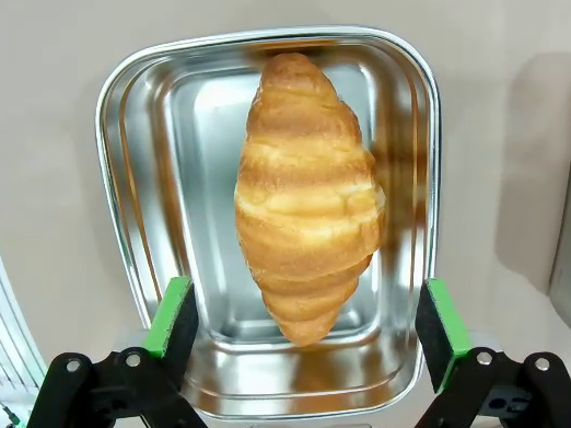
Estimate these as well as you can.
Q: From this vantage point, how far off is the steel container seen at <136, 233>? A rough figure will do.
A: 156 millimetres
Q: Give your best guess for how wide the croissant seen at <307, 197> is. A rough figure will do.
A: 62 millimetres
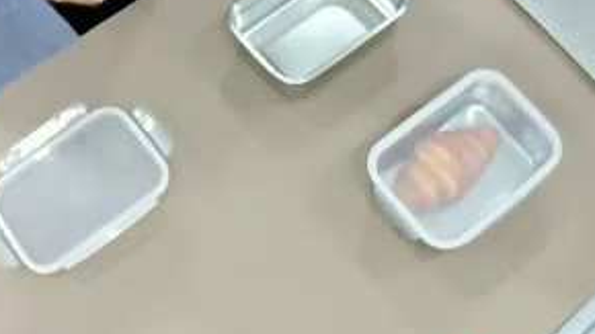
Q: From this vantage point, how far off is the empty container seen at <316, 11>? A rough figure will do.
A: 871 millimetres
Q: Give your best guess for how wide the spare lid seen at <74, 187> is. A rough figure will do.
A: 198 millimetres
